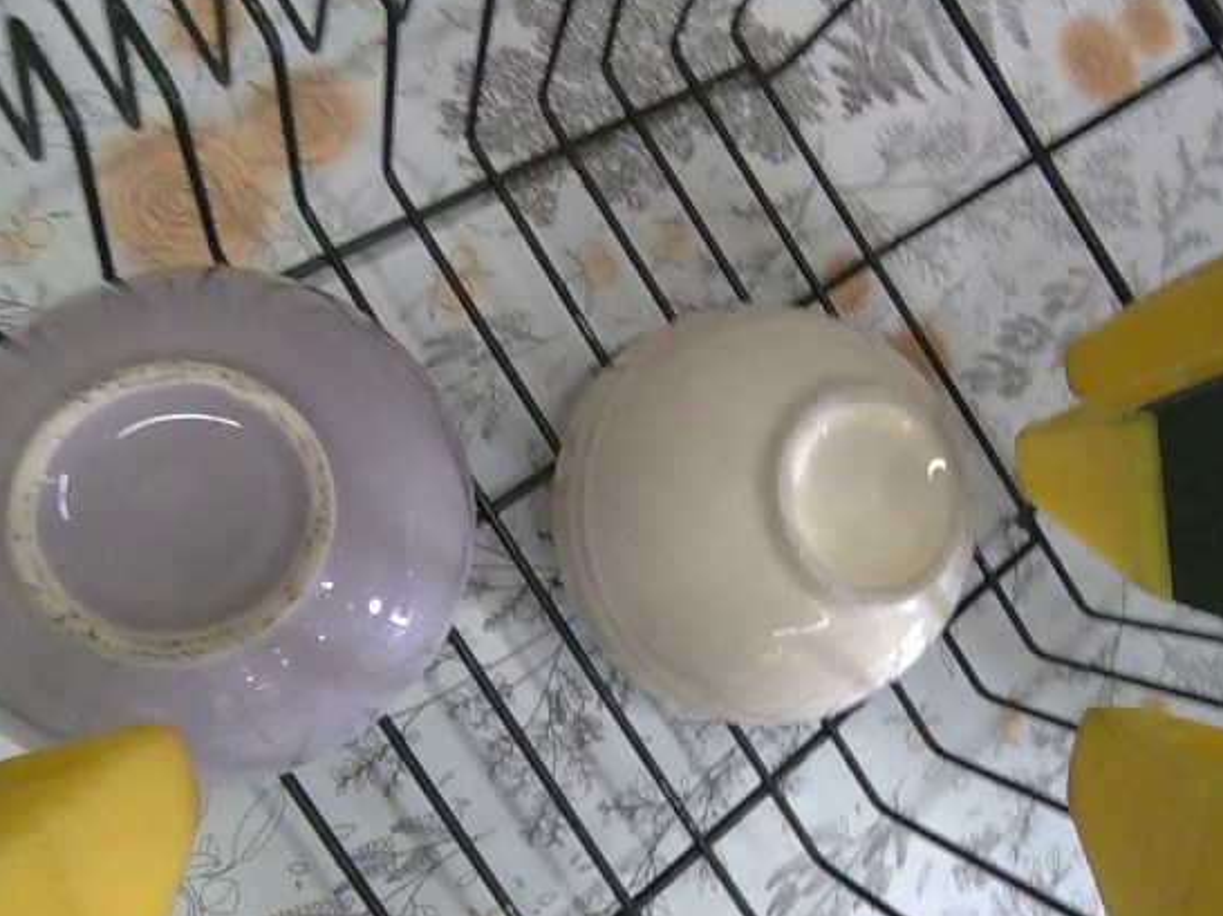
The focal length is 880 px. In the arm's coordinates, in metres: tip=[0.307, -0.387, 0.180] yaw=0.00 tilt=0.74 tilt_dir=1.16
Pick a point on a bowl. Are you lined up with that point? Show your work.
Bowl: pixel (764, 505)
Going straight down, the gripper lands at: (428, 683)
Offset right in the picture: about 0.059 m
Offset up in the picture: about 0.039 m
Picture right, in the arm's axes = (cos(yaw), sin(yaw)) = (cos(0.00), sin(0.00)) = (1.000, 0.000)
Picture up, in the arm's axes = (-sin(yaw), cos(yaw)) = (0.000, 1.000)
Move = offset right * picture right + offset up * picture up = 0.059 * (1.000, 0.000) + 0.039 * (0.000, 1.000) = (0.059, 0.039) m
New position = tip + move = (0.307, -0.387) + (0.059, 0.039) = (0.366, -0.348) m
Distance to move = sqrt(0.059^2 + 0.039^2) = 0.071 m
Lined up (within 0.02 m)? 0.071 >= 0.02, so no
